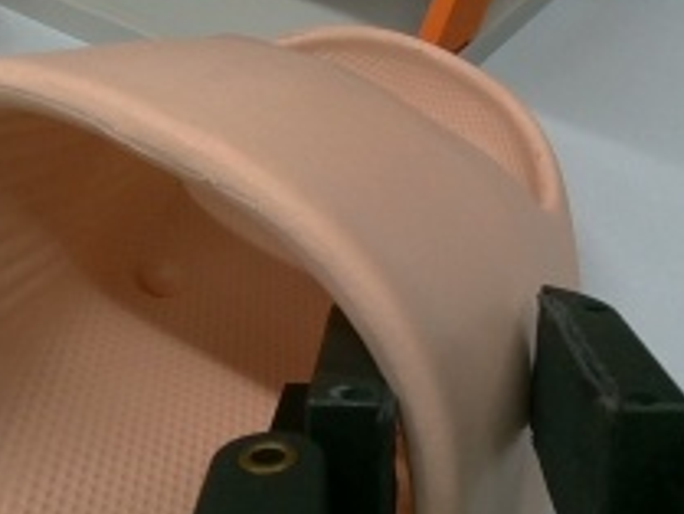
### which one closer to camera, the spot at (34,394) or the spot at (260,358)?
spot at (34,394)

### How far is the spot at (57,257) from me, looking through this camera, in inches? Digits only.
5.0

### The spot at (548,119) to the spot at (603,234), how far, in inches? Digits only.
2.2

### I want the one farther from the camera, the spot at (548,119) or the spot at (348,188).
spot at (548,119)

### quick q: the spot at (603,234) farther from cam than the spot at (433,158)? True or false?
true

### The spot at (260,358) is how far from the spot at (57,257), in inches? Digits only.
1.8

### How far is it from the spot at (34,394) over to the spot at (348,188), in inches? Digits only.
3.0

